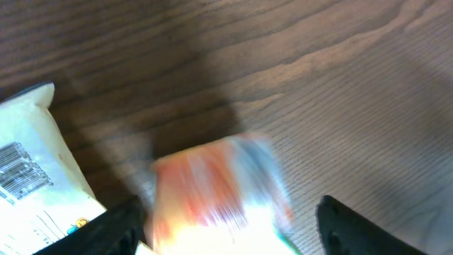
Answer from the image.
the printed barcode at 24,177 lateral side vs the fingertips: left
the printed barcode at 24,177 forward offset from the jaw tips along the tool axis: 1 cm
